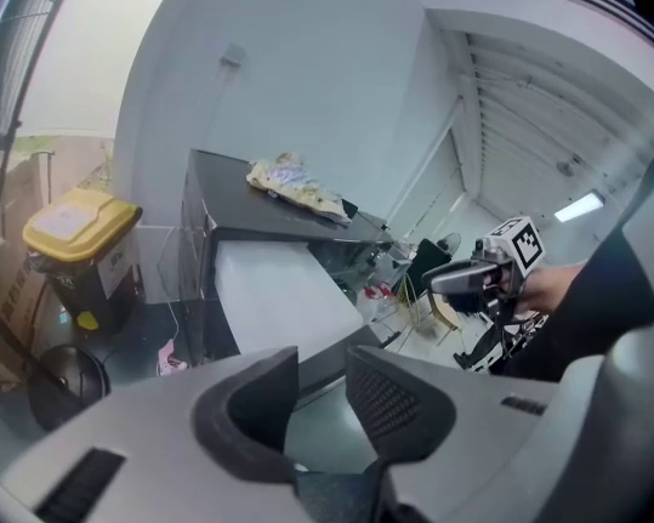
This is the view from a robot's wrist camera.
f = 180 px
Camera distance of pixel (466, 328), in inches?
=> Somewhere near 118.7 in.
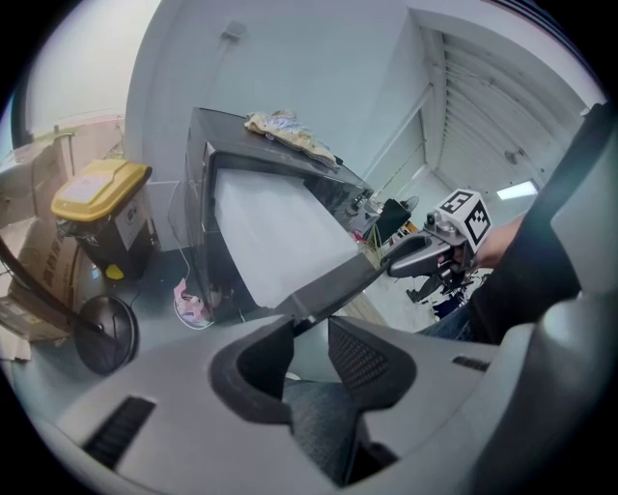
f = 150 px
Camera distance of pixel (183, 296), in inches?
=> Somewhere near 20.4 in.
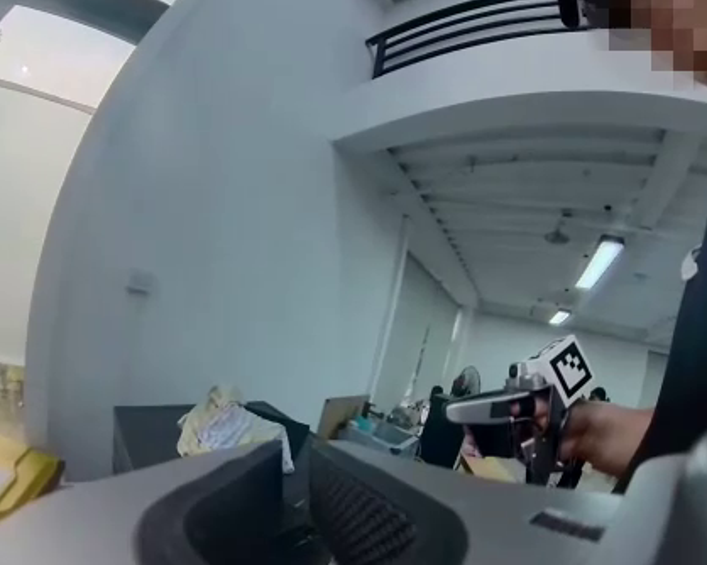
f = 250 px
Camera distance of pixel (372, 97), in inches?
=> Somewhere near 59.7 in.
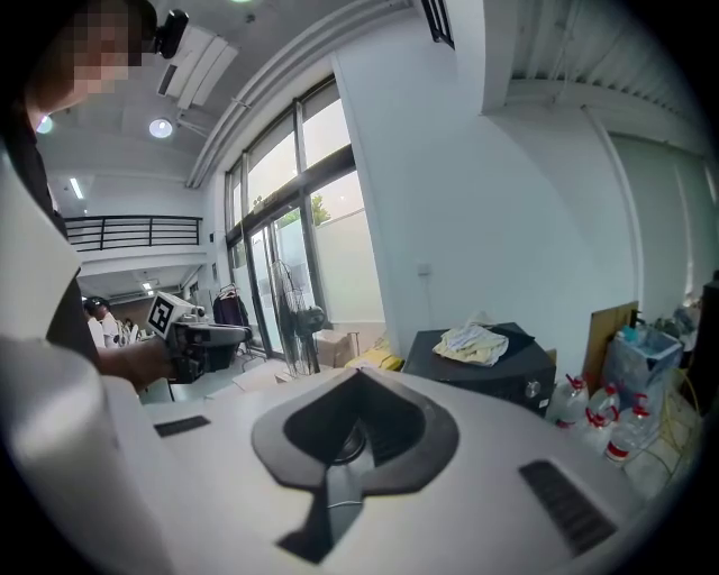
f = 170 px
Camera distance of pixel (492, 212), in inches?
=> Somewhere near 36.9 in.
